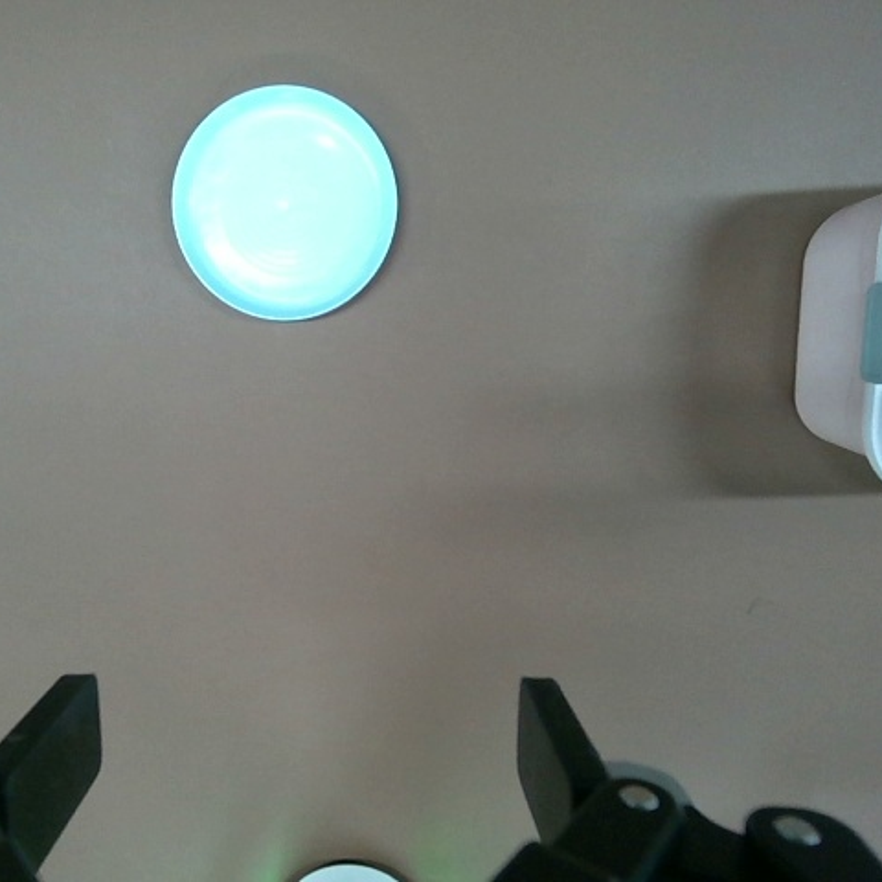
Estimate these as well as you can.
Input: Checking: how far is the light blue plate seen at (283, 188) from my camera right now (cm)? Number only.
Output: 59.0
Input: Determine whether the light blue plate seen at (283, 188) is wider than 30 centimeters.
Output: no
